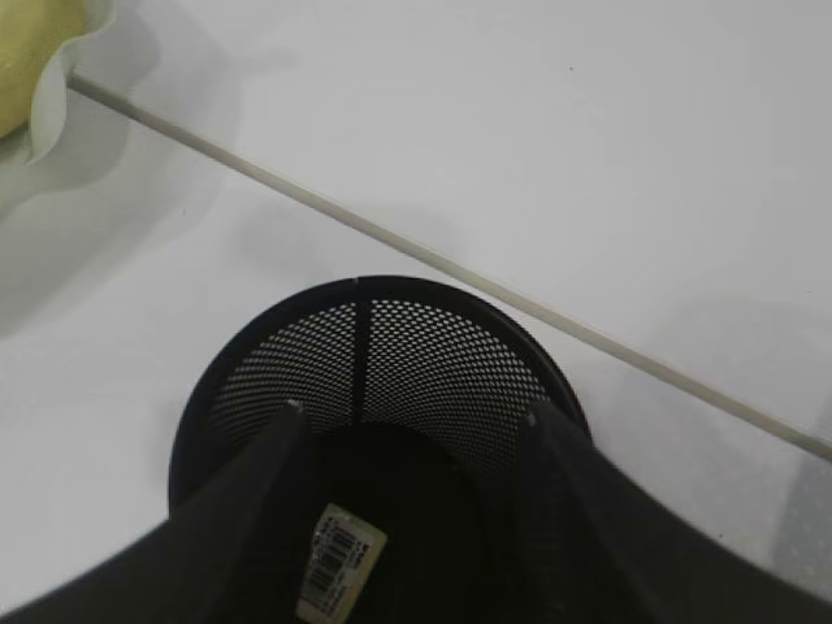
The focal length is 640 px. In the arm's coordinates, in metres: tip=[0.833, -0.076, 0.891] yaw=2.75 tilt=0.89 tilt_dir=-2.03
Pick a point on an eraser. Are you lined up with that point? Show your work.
Eraser: at (336, 577)
Spot straight below the gripper: (382, 502)
Offset right in the image ≈ -0.014 m
Offset up in the image ≈ -0.023 m
Image right, in the arm's axes = (cos(yaw), sin(yaw)) = (cos(2.75), sin(2.75)) = (-0.924, 0.382)
Image up, in the arm's axes = (-sin(yaw), cos(yaw)) = (-0.382, -0.924)
Move = offset right · image right + offset up · image up = -0.014 · (-0.924, 0.382) + (-0.023) · (-0.382, -0.924) = (0.022, 0.016) m
New position = tip + move = (0.833, -0.076) + (0.022, 0.016) = (0.855, -0.060) m
Length of the move = √(0.022² + 0.016²) = 0.027 m
Lined up (within 0.02 m)? 0.027 ≥ 0.02, so no
